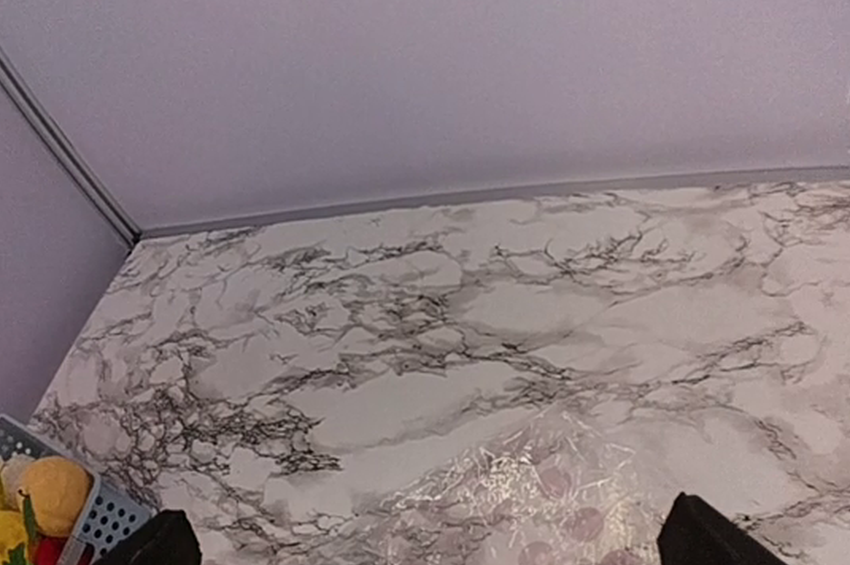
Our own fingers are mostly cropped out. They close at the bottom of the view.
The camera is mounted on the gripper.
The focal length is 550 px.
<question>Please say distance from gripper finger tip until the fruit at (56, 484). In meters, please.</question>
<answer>0.447 metres</answer>
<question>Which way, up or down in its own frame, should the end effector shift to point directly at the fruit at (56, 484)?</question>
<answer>down</answer>
